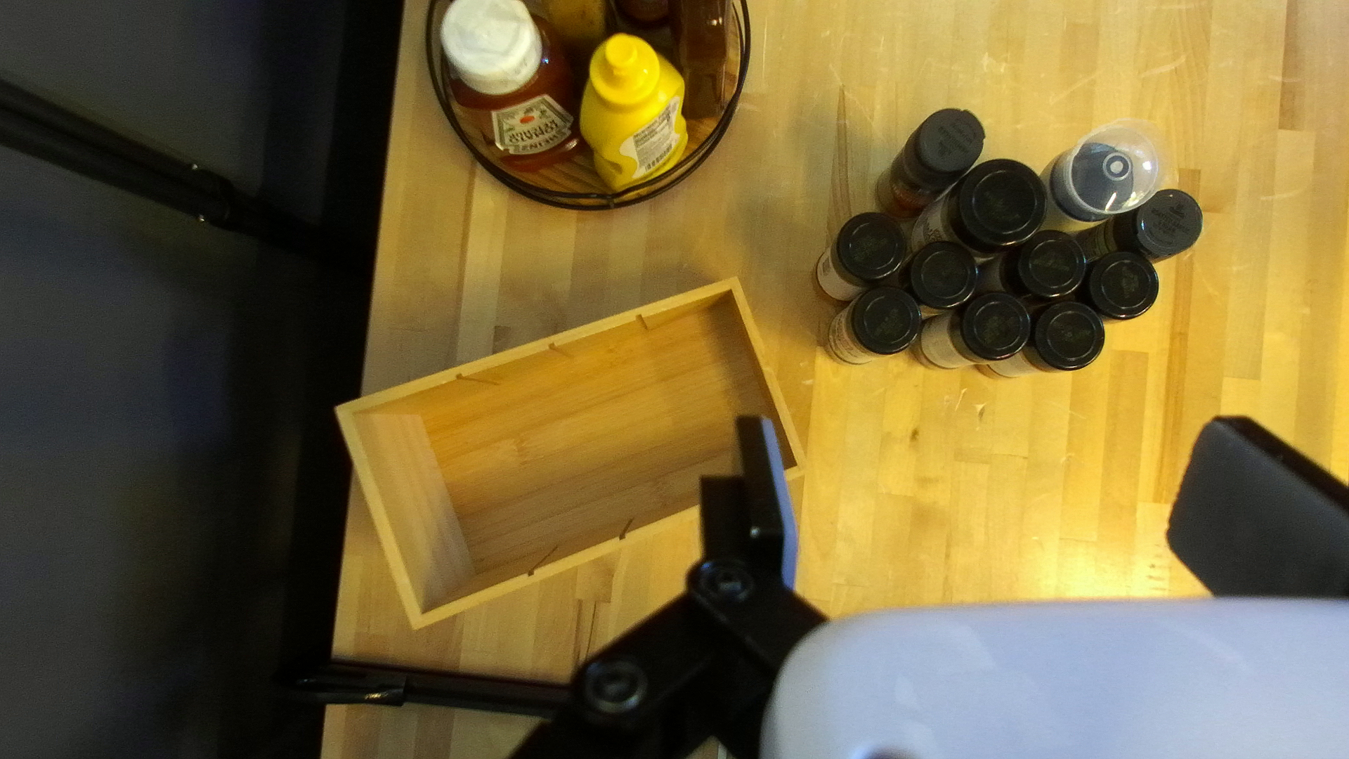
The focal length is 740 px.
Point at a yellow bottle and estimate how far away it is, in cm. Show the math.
Position in the image: (634, 130)
Edges: (579, 127), (684, 85)
Size in the image = √((684 − 579)² + (127 − 85)²) = 113 px
Physical size ≈ 7.0 cm
Depth = focal length × physical size / size in the image = 740 × 7.0 / 113 = 45.8 cm
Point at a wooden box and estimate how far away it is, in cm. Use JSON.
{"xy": [531, 454], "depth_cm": 57.2}
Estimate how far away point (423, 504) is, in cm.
51.7
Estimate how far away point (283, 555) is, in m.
0.741
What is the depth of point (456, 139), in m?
0.592
